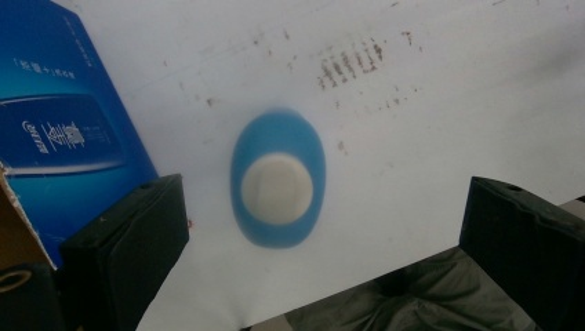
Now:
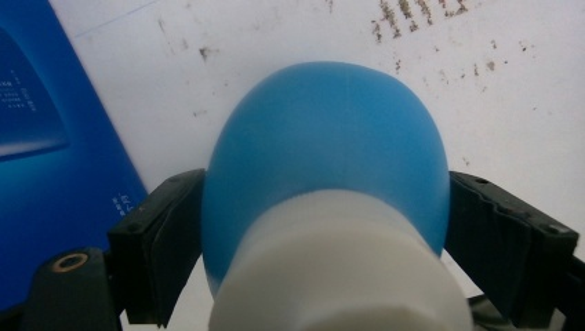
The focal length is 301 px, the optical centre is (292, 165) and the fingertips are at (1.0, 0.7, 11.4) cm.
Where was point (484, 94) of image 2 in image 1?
[395, 119]
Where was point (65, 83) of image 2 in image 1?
[121, 126]
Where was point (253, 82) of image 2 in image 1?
[243, 120]
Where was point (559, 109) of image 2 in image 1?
[444, 127]
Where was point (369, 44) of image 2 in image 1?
[317, 92]
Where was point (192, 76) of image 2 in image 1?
[202, 117]
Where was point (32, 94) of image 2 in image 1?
[108, 133]
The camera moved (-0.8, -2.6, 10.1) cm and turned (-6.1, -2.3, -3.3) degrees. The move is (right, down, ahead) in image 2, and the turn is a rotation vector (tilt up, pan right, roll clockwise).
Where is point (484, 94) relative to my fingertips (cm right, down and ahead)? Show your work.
Match in image 1: (395, 119)
Lens distortion: small
With the camera's turn undone = (395, 119) rotated by (6.1, 2.3, 3.3) degrees = (415, 91)
Parallax in x = 415 − 484 = -69 px
Pixels from centre = 415 − 292 = 123 px
Depth = (focal length × move right − pixels from centre × move ahead) ÷ parallax = (301 × (-0.8) − 123 × 10.1) ÷ (-69) = (-240.8 − 1242.3) ÷ (-69) = -1483.1 ÷ (-69) = 21.5 cm
Right of the camera ≈ 13.9 cm
Down from the camera ≈ -5.1 cm
From the fingertips = (right, down, depth) − fingertips = (13.9, -5.1, 21.5) − (1.0, 0.7, 11.4) = (12.9, -5.8, 10.1) cm
Between the fingers? no
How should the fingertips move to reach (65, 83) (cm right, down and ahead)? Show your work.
Match in image 1: (121, 126)
Lens distortion: small
With the camera's turn undone = (121, 126) rotated by (6.1, 2.3, 3.3) degrees = (137, 85)
Parallax in x = 137 − 65 = 72 px
Pixels from centre = 137 − 292 = -155 px
Depth = (focal length × move right − pixels from centre × move ahead) ÷ parallax = (301 × (-0.8) − (-155) × 10.1) ÷ 72 = (-240.8 − (-1565.5)) ÷ 72 = 1324.7 ÷ 72 = 18.4 cm
Right of the camera ≈ -14.1 cm
Down from the camera ≈ -5.1 cm
From the fingertips = (right, down, depth) − fingertips = (-14.1, -5.1, 18.4) − (1.0, 0.7, 11.4) = (-15.1, -5.8, 7.0) cm
Between the fingers? no
